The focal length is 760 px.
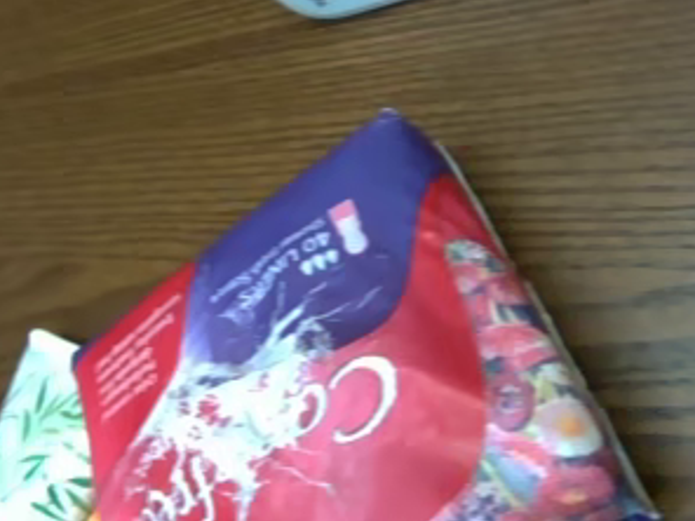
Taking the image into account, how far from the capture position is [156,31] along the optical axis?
0.327 meters

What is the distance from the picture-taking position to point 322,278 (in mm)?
176

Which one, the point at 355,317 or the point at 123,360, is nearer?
the point at 355,317

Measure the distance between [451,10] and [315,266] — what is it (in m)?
0.115

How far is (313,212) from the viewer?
0.620ft

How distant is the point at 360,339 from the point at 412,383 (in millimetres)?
15

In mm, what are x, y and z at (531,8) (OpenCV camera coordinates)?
(56, -77, 231)

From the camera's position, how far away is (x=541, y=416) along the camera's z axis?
0.148 metres

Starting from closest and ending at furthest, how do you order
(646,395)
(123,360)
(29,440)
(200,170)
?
1. (646,395)
2. (123,360)
3. (29,440)
4. (200,170)

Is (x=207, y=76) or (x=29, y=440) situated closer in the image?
(x=29, y=440)

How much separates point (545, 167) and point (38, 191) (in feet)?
0.786

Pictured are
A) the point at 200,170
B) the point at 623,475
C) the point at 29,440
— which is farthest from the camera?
the point at 200,170

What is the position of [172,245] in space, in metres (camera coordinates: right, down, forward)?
(-0.068, -0.006, 0.296)

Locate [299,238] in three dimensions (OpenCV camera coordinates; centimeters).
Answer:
(-1.2, -0.5, 18.7)

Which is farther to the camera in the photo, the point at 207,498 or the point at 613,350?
the point at 613,350

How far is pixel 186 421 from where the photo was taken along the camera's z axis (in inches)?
6.72

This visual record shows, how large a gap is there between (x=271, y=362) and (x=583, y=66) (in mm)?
126

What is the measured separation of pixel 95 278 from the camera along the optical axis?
31.8 cm

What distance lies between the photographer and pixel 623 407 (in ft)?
0.640

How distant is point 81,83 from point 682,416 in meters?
0.287

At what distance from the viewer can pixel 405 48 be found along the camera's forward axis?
254mm

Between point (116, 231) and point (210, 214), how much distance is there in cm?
5.2

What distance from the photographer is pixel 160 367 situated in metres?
0.202
